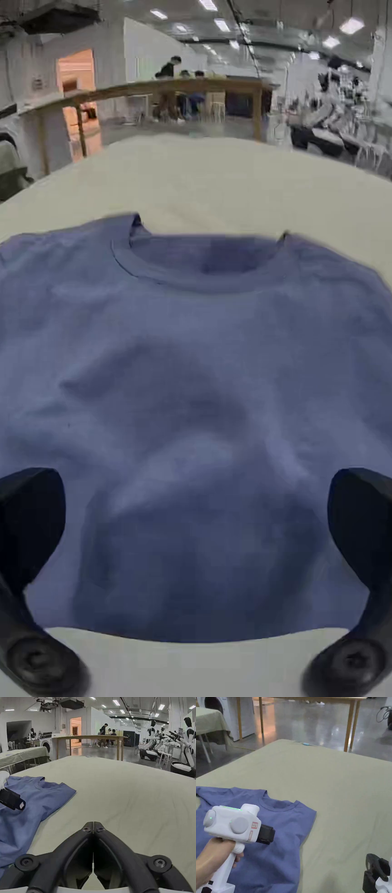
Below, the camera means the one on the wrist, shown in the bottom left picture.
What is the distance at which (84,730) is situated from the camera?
19.624 feet

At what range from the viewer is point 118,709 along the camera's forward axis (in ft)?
18.592

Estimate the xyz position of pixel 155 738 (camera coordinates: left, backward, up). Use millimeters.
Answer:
(-2081, -2623, 1927)

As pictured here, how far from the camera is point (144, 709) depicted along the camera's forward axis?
5105 mm

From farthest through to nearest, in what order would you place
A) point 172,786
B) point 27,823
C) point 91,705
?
point 91,705, point 172,786, point 27,823

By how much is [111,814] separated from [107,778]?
0.299 m

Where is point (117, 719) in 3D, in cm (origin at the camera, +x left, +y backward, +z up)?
(-170.2, -622.1, 620.1)

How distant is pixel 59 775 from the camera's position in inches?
23.16

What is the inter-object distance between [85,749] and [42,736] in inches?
132.32

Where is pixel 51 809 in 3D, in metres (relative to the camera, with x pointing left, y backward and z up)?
(0.156, -0.306, -0.053)

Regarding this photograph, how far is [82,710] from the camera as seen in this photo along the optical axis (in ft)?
16.694

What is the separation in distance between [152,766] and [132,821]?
113.80 inches

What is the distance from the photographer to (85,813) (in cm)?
31.3

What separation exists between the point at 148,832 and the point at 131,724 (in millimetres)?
8446

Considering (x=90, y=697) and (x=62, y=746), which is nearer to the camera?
(x=62, y=746)

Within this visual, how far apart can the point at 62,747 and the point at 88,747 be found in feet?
13.908

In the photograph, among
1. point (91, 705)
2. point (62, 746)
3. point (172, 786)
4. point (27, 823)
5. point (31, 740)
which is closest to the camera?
point (27, 823)

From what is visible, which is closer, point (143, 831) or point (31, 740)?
point (143, 831)

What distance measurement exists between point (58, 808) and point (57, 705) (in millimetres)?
8377

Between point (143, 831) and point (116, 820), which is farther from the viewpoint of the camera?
point (116, 820)

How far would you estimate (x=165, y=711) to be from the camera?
13.345 ft

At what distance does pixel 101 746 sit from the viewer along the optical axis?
20.113 feet

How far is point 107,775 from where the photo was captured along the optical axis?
613 mm
